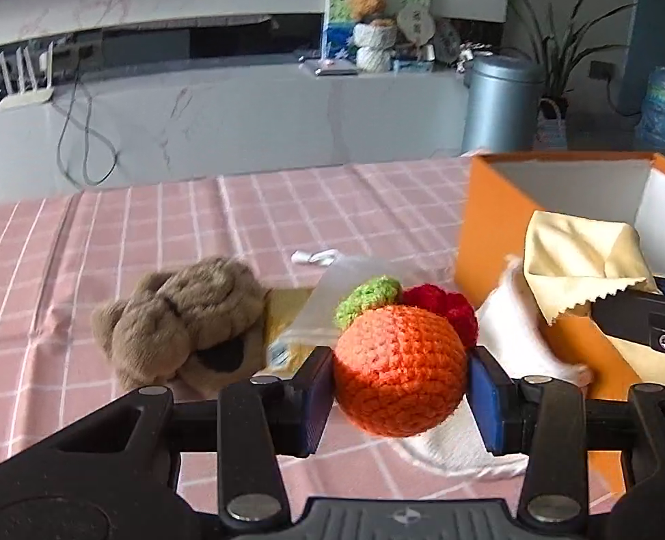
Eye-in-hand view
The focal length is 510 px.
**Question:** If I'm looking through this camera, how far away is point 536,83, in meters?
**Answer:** Around 1.483 m.

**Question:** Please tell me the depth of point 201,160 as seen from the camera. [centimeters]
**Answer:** Around 157.5 cm.

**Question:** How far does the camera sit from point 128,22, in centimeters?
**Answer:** Around 149.2 cm.

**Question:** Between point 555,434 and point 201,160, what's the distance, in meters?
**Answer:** Around 1.608 m.

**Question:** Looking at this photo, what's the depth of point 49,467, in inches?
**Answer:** Around 2.6 in.

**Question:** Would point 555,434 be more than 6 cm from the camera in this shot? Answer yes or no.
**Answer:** Yes.

